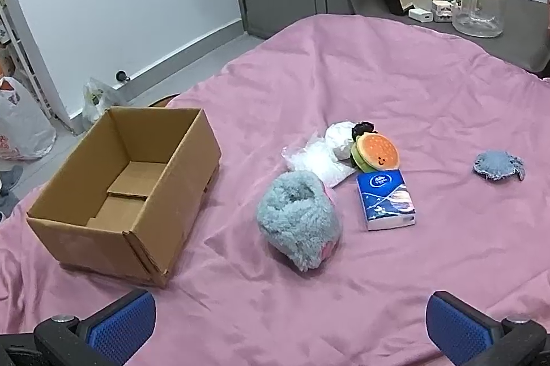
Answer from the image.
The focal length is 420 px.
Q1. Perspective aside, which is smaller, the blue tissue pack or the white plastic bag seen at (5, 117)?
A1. blue tissue pack

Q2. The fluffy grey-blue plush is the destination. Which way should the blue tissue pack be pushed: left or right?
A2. left

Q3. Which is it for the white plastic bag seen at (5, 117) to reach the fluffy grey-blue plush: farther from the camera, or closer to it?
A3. closer

